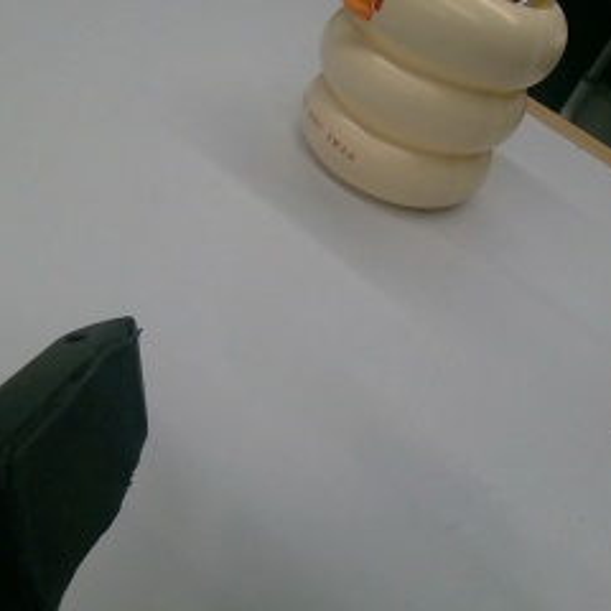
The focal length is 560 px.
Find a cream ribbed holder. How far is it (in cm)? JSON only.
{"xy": [434, 62], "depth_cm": 22.0}
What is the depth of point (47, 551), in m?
0.064
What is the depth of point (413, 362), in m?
0.210
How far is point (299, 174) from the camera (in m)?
0.269
